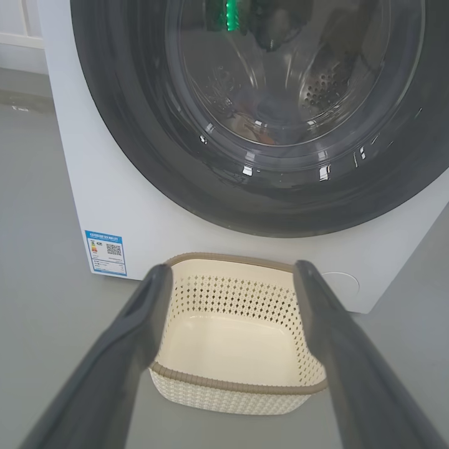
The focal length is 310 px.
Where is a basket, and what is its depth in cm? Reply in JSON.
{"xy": [234, 365], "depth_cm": 48.2}
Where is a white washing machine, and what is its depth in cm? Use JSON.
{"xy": [275, 125], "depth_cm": 40.1}
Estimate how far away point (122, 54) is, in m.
0.316
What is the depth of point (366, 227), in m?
0.478
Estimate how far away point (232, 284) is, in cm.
52.4
